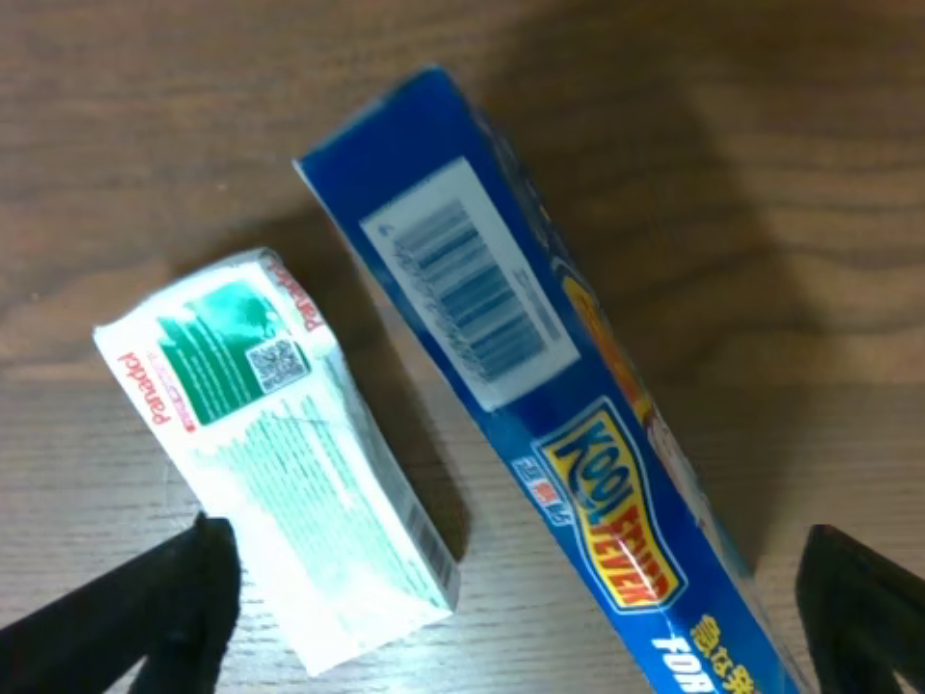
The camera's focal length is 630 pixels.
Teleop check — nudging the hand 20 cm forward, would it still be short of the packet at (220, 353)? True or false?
False
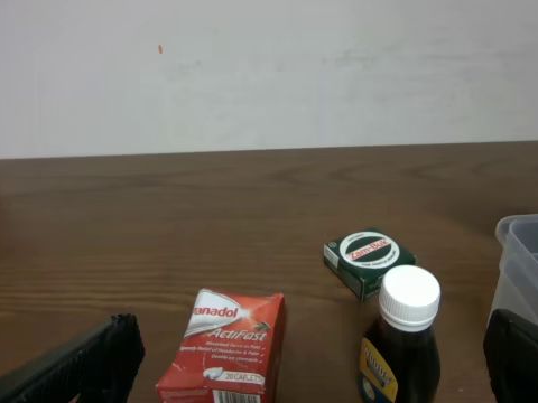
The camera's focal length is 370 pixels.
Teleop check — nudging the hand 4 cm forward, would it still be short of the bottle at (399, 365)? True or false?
True
